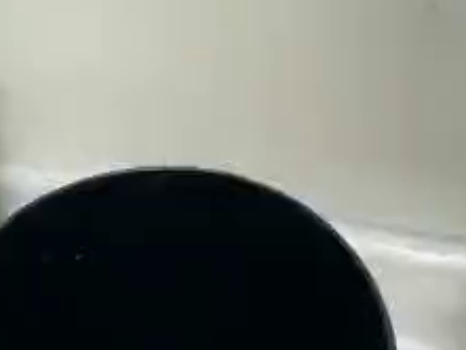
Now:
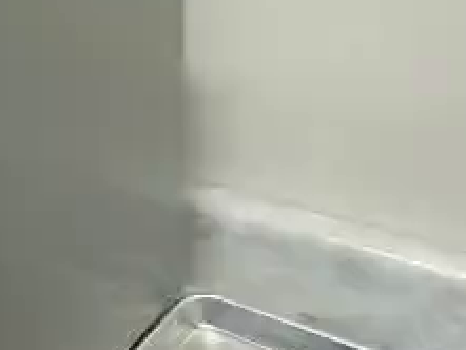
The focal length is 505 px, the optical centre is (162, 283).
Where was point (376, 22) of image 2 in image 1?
[88, 24]
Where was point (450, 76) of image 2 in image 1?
[144, 61]
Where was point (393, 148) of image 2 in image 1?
[126, 118]
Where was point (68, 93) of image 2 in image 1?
out of view
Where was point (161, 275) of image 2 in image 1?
out of view
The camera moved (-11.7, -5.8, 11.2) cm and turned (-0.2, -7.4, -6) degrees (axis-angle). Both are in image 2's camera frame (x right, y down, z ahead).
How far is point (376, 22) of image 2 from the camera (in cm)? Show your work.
Same point in image 1: (88, 24)
Lens distortion: small
Corrected for the turn = (88, 24) rotated by (0.2, 7.4, 6) degrees = (181, 21)
Disparity in x = 181 - 376 = -195 px
Pixels from centre = 181 - 162 = 19 px
Depth = (focal length · move right - pixels from centre · move ahead) / disparity = (505 · (-11.7) - 19 · 11.2) / (-195) = (-5908.5 - 212.8) / (-195) = -6121.3 / (-195) = 31.4 cm
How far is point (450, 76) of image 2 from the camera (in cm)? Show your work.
Same point in image 1: (144, 61)
Lens distortion: small
Corrected for the turn = (144, 61) rotated by (0.2, 7.4, 6) degrees = (233, 60)
Disparity in x = 233 - 450 = -217 px
Pixels from centre = 233 - 162 = 71 px
Depth = (focal length · move right - pixels from centre · move ahead) / disparity = (505 · (-11.7) - 71 · 11.2) / (-217) = (-5908.5 - 795.2) / (-217) = -6703.7 / (-217) = 30.9 cm
